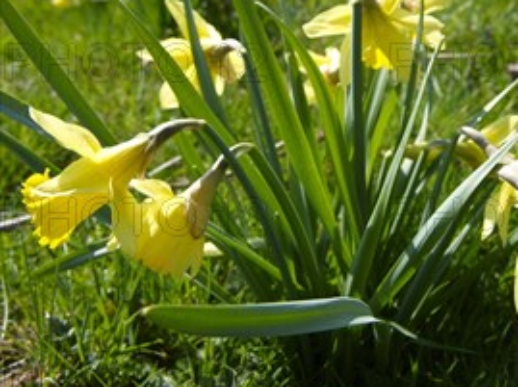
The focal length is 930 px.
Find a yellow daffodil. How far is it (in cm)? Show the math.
Position in the image: (85, 174)
Edges: (29, 214), (195, 120)
Size in pixels = √((195 − 29)² + (214 − 120)²) = 191 px
True size ≈ 8.1 cm
Depth = focal length × true size / size in pixels = 930 × 8.1 / 191 = 39.4 cm
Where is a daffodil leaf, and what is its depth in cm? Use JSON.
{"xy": [278, 95], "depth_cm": 44.9}
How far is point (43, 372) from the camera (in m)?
0.507
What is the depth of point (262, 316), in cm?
38.0
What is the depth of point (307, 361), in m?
0.497
